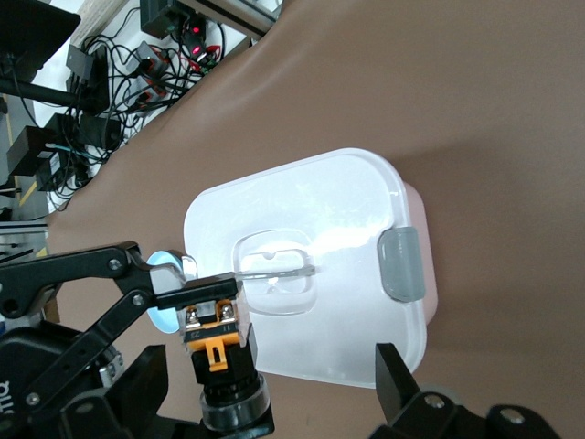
(1) What would it take, sideways and vertically, for the arm to point at the switch at column 219, row 352? A rough figure will do. Answer in a sentence.
Solution: Adjust 26 mm to the left and 5 mm down.
(2) Forward gap along the gripper's pointing direction between gripper tips and the switch at column 219, row 352? A rough figure will do. Tell me briefly.
Solution: About 8 mm.
